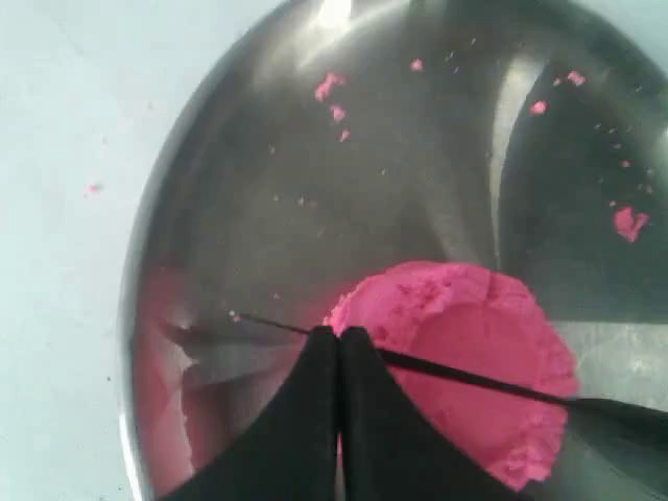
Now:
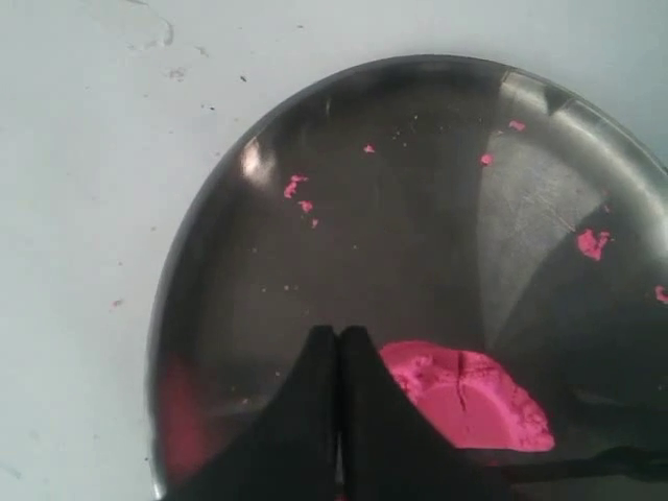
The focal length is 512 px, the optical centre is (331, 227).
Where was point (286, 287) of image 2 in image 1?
[301, 201]
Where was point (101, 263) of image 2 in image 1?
[81, 136]
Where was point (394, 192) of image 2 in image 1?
[436, 119]
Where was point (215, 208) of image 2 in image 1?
[231, 92]
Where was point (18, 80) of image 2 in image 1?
out of view
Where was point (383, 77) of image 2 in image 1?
out of view
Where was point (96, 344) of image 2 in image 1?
[63, 232]
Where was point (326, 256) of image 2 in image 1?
[352, 177]
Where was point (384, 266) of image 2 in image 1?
[416, 201]
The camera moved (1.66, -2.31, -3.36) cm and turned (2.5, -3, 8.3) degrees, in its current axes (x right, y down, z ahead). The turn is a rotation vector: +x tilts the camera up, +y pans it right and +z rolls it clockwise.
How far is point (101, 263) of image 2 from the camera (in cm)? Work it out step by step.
Same point in image 1: (81, 136)
Lens distortion: small
Without the rotation = (81, 136) rotated by (-2.5, 3, -8.3) degrees = (106, 195)
Shift in y = 195 - 263 = -68 px
Pixels from centre = 195 - 227 = -32 px
Depth = (focal length * move down - pixels from centre * move ahead) / shift = (512 * (-2.31) - (-32) * (-3.36)) / (-68) = (-1182.72 - 107.52) / (-68) = -1290.24 / (-68) = 19.0 cm
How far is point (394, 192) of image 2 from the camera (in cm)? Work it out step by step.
Same point in image 1: (436, 119)
Lens distortion: small
Without the rotation = (436, 119) rotated by (-2.5, 3, -8.3) degrees = (448, 125)
Shift in y = 125 - 192 = -67 px
Pixels from centre = 125 - 227 = -102 px
Depth = (focal length * move down - pixels from centre * move ahead) / shift = (512 * (-2.31) - (-102) * (-3.36)) / (-67) = (-1182.72 - 342.72) / (-67) = -1525.44 / (-67) = 22.8 cm
